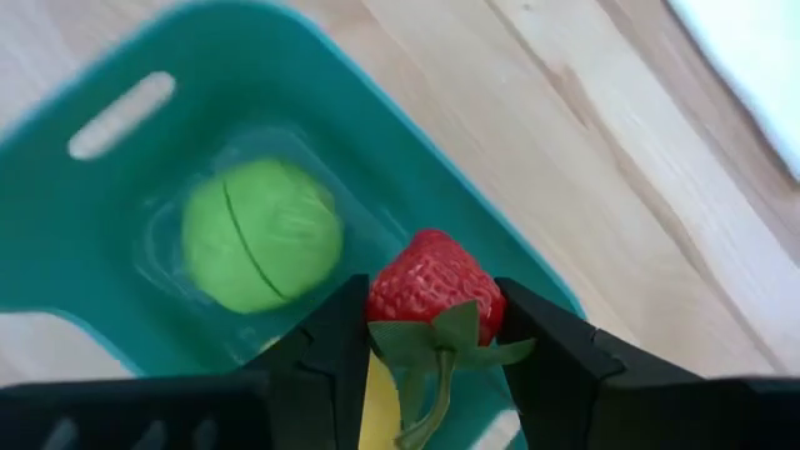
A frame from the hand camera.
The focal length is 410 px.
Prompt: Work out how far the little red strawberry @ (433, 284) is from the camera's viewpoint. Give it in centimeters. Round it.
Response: about 8cm

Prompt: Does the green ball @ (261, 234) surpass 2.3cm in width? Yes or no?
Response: yes

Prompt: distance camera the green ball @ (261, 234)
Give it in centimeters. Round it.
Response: about 12cm

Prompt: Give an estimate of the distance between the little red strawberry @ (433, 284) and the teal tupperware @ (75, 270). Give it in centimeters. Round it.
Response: about 11cm

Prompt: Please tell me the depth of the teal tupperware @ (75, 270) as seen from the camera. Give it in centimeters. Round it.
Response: about 12cm

